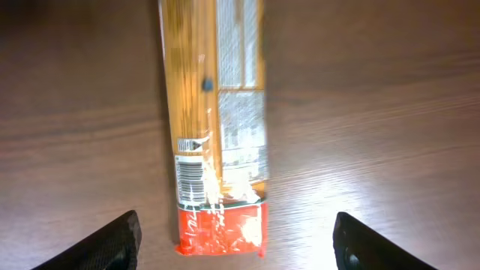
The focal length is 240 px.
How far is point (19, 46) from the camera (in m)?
0.21
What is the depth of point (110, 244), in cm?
7.3
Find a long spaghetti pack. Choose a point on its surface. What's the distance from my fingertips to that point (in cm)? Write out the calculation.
Where the fingertips would meet: pixel (237, 223), depth ≈ 9.5 cm
Long spaghetti pack: pixel (214, 63), depth ≈ 19.1 cm
Forward = object depth - fingertip depth = 19.1 - 9.5 = 9.6 cm
Right of the fingertips ≈ -1.8 cm
Down from the fingertips ≈ -9.0 cm
Straight-line distance = sqrt(forward^2 + right^2 + down^2) = sqrt(9.6^2 + (-1.8)^2 + (-9.0)^2) = 13.3 cm
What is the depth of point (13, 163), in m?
0.22
